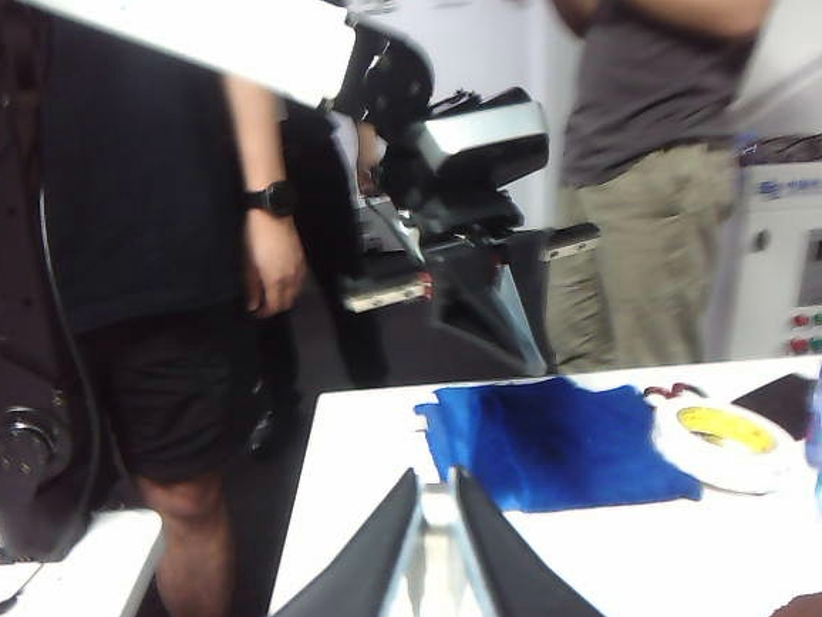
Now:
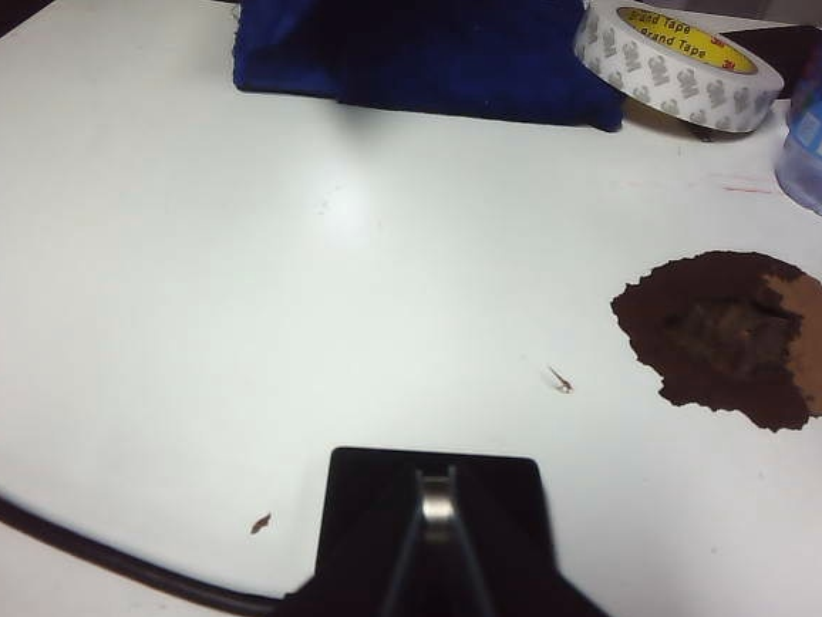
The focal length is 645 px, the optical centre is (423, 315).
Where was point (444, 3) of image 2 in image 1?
[555, 414]
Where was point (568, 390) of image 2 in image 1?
out of view
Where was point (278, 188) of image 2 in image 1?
hidden
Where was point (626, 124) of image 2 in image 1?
[706, 492]
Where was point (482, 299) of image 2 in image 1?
out of view
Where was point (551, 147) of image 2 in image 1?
[667, 525]
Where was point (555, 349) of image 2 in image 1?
out of view
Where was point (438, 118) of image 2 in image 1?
[588, 513]
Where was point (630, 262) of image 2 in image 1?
[751, 614]
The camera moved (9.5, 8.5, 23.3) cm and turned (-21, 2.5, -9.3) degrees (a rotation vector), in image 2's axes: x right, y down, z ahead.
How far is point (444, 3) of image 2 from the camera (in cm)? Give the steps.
In image 1: (555, 414)
Lens distortion: small
With the camera's turn undone = (555, 414) rotated by (21, -2.5, 9.3) degrees = (528, 194)
Shift in y = 194 - 3 = 191 px
Pixels from centre = 194 - 315 = -121 px
Depth = (focal length * move down - pixels from centre * move ahead) / shift = (645 * 8.5 - (-121) * 23.3) / 191 = (5482.5 - (-2819.3)) / 191 = 8301.8 / 191 = 43.5 cm
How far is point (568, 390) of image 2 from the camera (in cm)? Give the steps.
In image 1: out of view, so can't triangulate
Depth ≈ 21.1 cm
